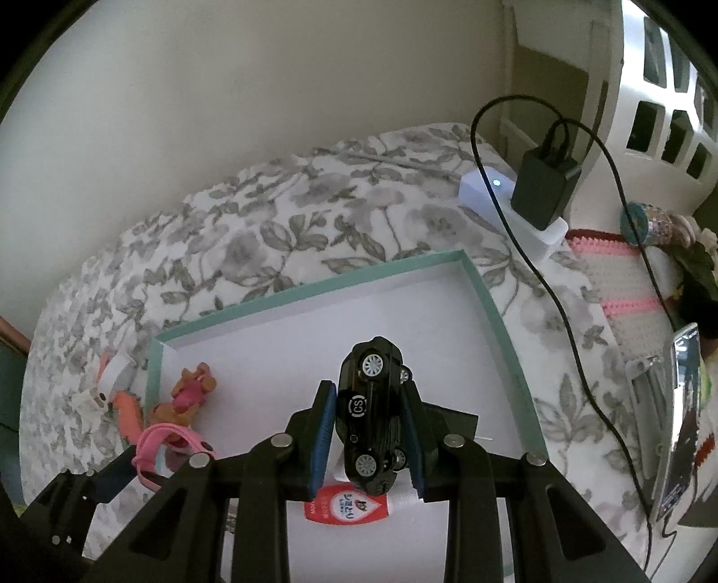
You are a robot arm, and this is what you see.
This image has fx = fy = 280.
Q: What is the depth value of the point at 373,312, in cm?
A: 21.6 centimeters
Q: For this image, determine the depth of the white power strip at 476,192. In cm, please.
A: 23.8 centimeters
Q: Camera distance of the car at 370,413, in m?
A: 0.109 meters
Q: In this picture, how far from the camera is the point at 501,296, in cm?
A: 20.9 centimeters
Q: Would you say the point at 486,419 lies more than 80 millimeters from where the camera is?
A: yep
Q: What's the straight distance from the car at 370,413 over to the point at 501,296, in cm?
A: 15.9 centimeters
